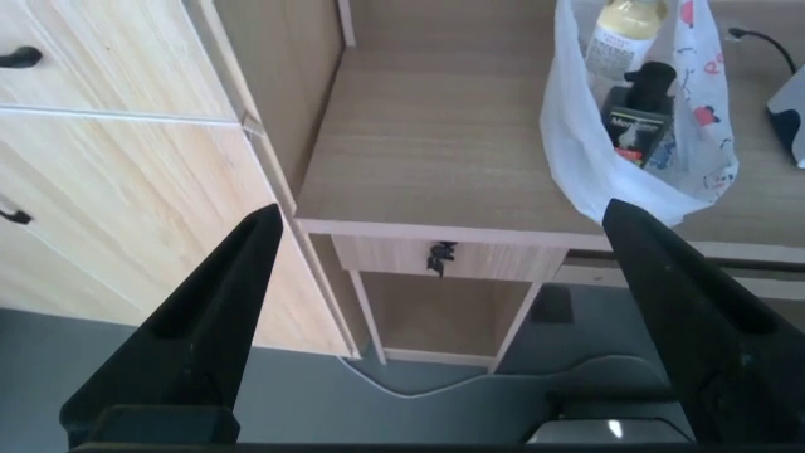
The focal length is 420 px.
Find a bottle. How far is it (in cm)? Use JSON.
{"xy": [638, 106], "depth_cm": 41.3}
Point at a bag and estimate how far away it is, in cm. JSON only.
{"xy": [688, 174], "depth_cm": 46.3}
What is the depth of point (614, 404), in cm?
103.2
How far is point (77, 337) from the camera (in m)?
1.216
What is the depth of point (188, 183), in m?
0.503
